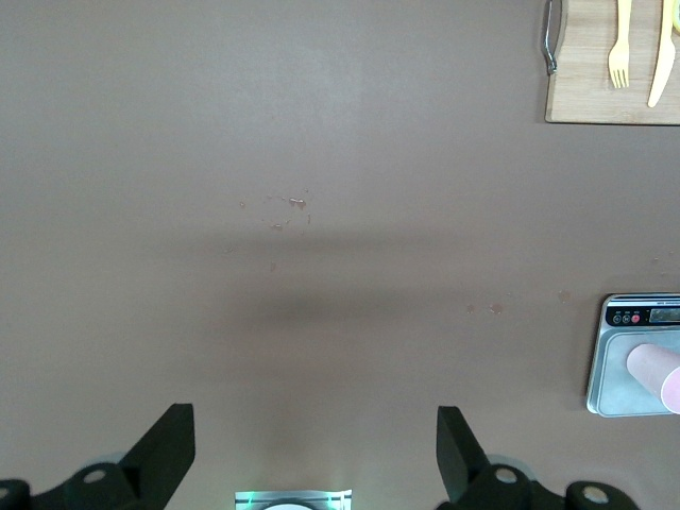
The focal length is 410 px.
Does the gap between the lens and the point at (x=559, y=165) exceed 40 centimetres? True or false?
True.
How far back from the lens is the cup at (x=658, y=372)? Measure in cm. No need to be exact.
~55 centimetres.
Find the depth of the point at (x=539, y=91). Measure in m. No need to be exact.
~0.55 metres.
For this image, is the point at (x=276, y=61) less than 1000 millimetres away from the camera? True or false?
True.
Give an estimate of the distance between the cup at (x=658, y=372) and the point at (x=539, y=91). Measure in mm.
~411 millimetres.
